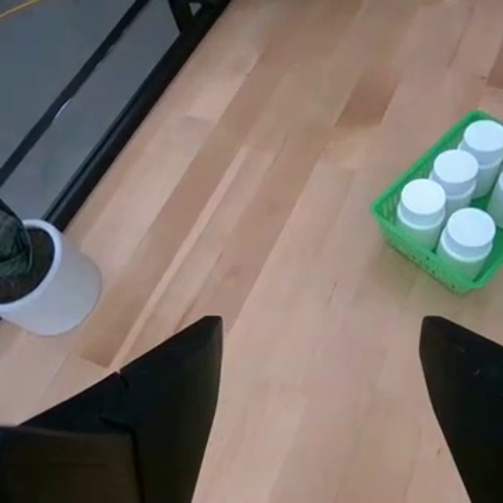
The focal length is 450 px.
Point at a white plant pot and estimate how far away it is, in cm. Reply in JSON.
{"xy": [55, 308], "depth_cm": 42.3}
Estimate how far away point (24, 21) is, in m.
2.39
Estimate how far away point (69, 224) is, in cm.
52.4
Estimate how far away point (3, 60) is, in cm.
225.6
